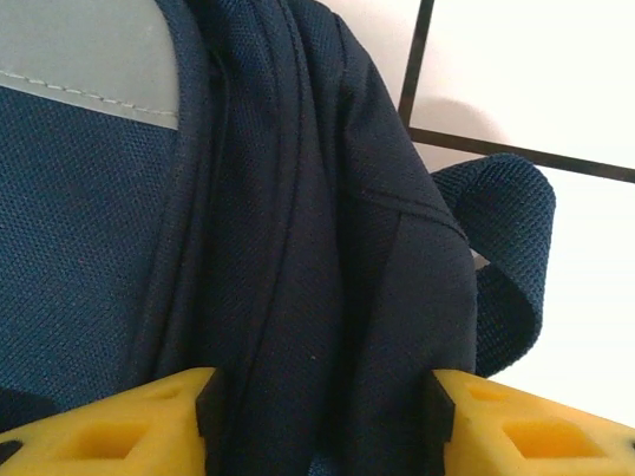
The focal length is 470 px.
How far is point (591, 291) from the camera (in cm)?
11.8
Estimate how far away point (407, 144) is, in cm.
9.6
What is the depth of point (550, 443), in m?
0.072
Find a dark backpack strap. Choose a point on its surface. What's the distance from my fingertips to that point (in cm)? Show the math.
Where the fingertips would meet: pixel (325, 392), depth: about 9.4 cm
Dark backpack strap: pixel (510, 256), depth: about 9.9 cm
Ahead = object depth - fingertip depth = 9.9 - 9.4 = 0.5 cm
Right of the fingertips: about 3.9 cm
Down from the fingertips: about -2.7 cm
Total distance = sqrt(ahead^2 + right^2 + down^2) = sqrt(0.5^2 + 3.9^2 + (-2.7)^2) = 4.8 cm
